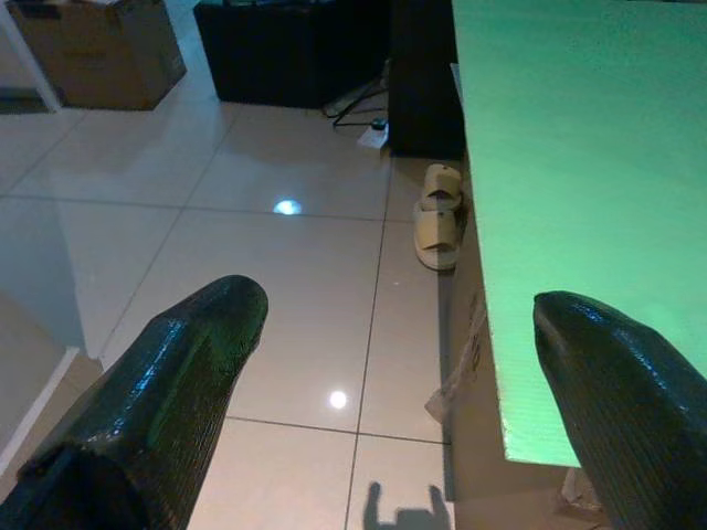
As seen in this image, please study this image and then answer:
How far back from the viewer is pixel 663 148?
1.253ft

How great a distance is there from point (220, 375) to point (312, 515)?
0.75 metres

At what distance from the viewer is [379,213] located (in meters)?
1.11

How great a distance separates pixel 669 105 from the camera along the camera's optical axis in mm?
428

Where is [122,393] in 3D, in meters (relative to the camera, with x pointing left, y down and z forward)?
(0.033, 0.018, 0.062)

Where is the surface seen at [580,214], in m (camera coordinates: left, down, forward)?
(-0.165, -0.039, 0.328)

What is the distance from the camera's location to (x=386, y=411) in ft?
2.67

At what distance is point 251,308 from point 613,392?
70 millimetres

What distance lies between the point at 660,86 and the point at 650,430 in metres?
0.52

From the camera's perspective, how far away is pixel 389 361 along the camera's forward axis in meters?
0.87

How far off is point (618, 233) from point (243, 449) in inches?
27.41

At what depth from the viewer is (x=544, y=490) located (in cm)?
33.5

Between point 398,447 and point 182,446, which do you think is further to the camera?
point 398,447

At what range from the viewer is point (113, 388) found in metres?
0.06

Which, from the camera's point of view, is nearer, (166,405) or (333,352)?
(166,405)

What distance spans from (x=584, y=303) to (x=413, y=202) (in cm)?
105.5

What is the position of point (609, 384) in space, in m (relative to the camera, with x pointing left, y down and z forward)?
(-0.042, 0.020, 0.073)

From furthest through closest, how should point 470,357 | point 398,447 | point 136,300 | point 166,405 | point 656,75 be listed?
point 136,300 > point 398,447 > point 470,357 > point 656,75 > point 166,405

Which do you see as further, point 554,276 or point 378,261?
point 378,261

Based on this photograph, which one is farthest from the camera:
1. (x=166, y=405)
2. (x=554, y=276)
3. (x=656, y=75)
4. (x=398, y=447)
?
(x=398, y=447)

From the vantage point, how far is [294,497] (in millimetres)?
735

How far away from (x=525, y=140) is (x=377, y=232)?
2.274ft

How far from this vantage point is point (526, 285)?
28.7 centimetres
